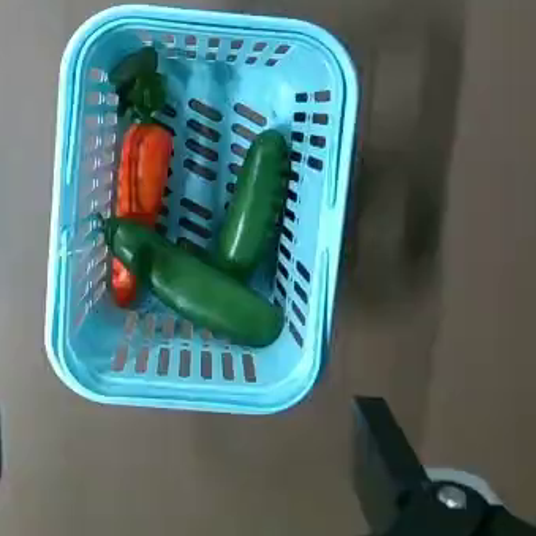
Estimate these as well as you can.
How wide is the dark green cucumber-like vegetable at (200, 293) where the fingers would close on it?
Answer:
4.6 cm
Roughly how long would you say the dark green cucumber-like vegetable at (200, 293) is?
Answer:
16.5 cm
